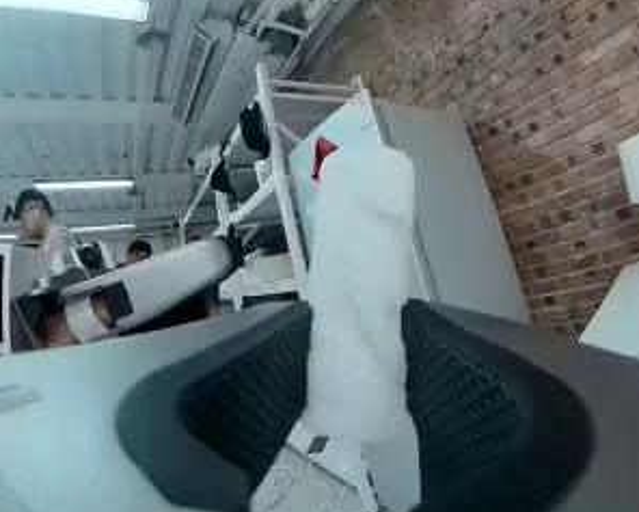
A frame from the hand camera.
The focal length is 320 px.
Q: Would you say pixel (277,232) or pixel (447,184) is farther from the camera? Tell me briefly.
A: As for pixel (277,232) and pixel (447,184), the farther away is pixel (277,232).
Q: Checking: how far is pixel (311,329) from my camera right now? Tell me briefly.
A: Pixel (311,329) lies at roughly 0.11 m from the camera.
Q: Is the camera more than 4.2 m away from pixel (342,27)?
A: no
Q: Check whether pixel (370,89) lies at a greater depth than pixel (104,219).
A: no
Q: Kindly provide the distance between pixel (104,219) and pixel (342,27). Tell me briefly.
A: Straight-line distance, pixel (104,219) to pixel (342,27): 4.74 m.
Q: Find the distance between pixel (126,171) and the camera. Tell me briefly.
A: Looking through the camera, pixel (126,171) is about 4.27 m away.
Q: What distance is there between pixel (277,232) and pixel (370,89)? Tell me briefly.
A: Taking depth into account, pixel (277,232) and pixel (370,89) are 1.14 m apart.
